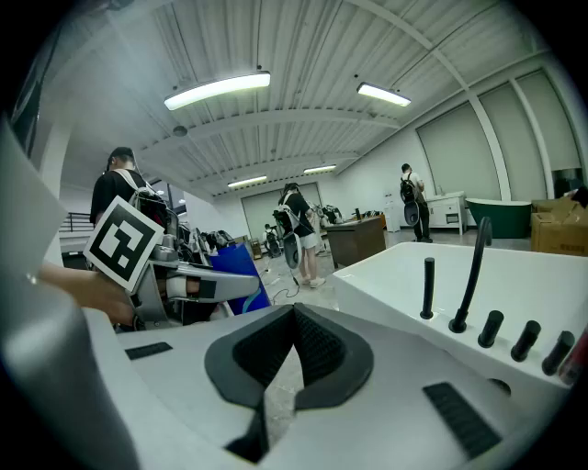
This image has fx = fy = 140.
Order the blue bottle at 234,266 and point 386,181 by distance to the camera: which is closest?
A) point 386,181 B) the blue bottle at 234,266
B
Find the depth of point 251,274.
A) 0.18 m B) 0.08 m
A
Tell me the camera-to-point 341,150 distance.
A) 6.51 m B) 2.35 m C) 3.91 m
C
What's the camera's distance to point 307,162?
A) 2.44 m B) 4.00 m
B
